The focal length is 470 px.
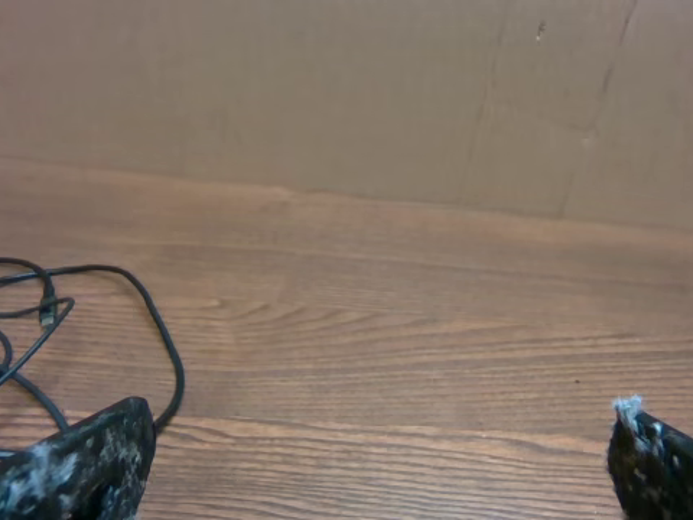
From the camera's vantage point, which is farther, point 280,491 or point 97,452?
point 280,491

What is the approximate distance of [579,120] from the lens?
56.0cm

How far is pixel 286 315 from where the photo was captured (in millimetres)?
392

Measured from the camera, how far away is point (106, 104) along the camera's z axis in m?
0.567

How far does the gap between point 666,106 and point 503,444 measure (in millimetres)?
499

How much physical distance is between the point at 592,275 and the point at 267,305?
35.2 cm

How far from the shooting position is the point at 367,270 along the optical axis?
464 millimetres

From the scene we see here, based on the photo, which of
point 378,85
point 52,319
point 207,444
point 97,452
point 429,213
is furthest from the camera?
point 429,213

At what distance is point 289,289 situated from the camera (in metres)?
0.423

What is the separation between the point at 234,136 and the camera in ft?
1.909

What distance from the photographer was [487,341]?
0.383 metres

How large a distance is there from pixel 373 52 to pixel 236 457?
443 mm

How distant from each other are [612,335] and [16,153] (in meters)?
0.696

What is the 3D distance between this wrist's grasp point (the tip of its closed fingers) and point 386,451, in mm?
209

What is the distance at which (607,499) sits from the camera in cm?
26.6

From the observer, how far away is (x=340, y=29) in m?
0.521

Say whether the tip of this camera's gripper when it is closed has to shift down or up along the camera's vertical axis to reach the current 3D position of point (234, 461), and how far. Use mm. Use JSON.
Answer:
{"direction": "down", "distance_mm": 81}

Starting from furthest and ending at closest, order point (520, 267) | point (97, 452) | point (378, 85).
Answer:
1. point (378, 85)
2. point (520, 267)
3. point (97, 452)

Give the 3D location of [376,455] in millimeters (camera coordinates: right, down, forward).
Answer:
(18, 118, 282)

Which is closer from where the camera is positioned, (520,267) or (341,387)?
(341,387)

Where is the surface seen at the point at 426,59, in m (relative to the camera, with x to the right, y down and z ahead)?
(0.093, -0.230, 0.533)

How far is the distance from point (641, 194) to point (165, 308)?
599 millimetres

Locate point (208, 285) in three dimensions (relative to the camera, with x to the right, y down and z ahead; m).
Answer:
(-0.119, 0.022, 0.419)

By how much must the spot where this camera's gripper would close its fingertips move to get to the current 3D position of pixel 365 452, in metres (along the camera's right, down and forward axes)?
(0.005, 0.083, 0.189)

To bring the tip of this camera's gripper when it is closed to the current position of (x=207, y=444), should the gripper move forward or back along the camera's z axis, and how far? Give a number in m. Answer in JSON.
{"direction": "forward", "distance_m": 0.187}

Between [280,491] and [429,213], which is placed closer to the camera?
[280,491]

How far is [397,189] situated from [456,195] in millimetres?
79
